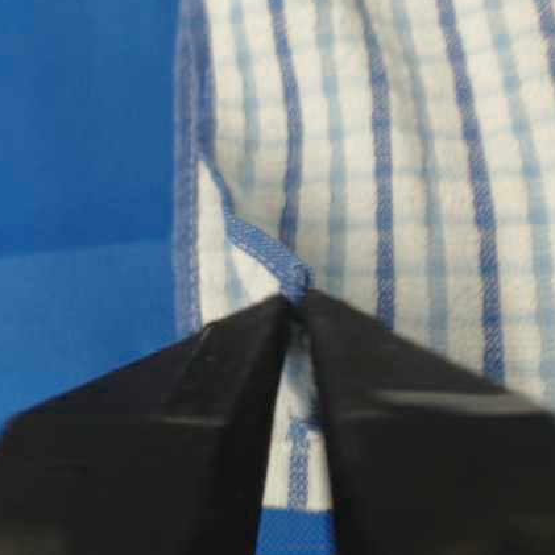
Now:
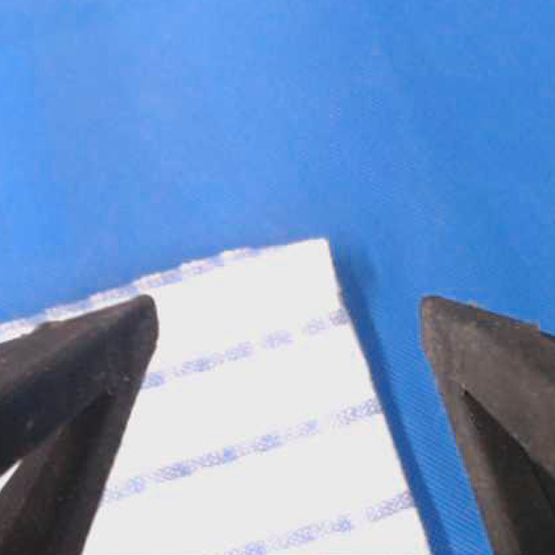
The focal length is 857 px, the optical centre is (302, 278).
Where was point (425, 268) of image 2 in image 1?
out of view
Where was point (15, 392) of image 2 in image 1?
on the gripper
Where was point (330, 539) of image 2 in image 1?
out of view
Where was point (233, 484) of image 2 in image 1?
out of view
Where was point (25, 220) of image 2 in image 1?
out of view
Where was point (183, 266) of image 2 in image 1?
out of view
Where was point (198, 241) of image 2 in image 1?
out of view
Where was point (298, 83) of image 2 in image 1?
out of view
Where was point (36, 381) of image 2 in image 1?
on the gripper
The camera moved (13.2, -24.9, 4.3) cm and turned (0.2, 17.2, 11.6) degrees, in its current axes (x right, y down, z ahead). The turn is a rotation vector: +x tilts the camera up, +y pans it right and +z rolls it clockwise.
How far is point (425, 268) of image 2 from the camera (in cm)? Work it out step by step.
In image 1: out of view, so can't triangulate
Depth by eye ≈ 26.2 cm
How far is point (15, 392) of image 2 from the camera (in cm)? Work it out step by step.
In image 1: it moves with the camera, so can't triangulate
Depth by eye ≈ 9.6 cm
